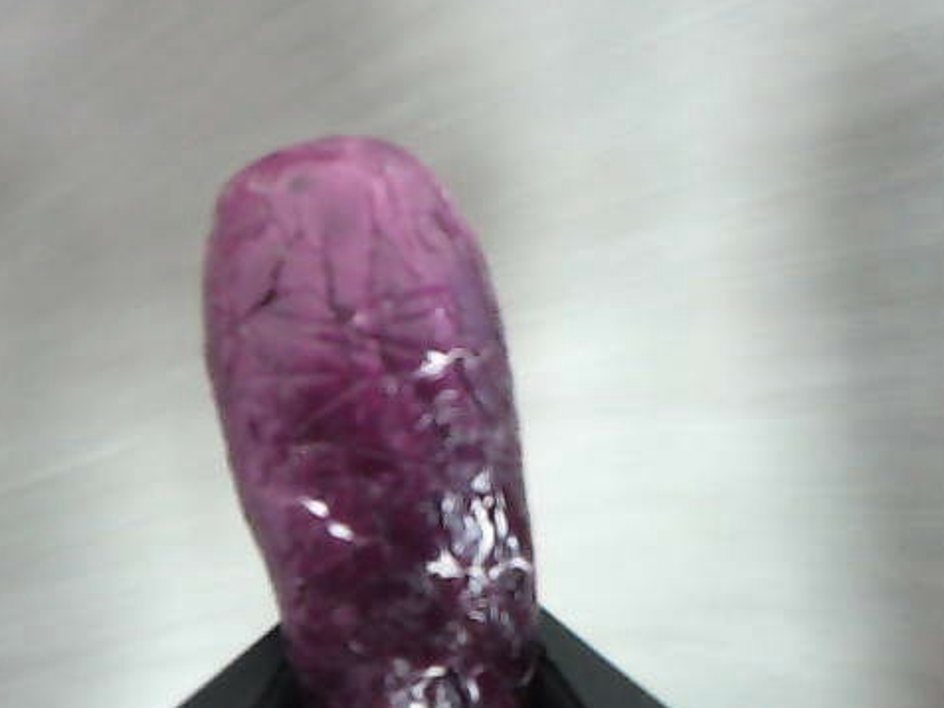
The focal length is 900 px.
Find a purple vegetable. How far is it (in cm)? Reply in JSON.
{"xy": [353, 321], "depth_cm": 8.8}
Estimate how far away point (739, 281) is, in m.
0.232
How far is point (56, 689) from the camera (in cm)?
19.8
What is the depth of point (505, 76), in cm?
21.3
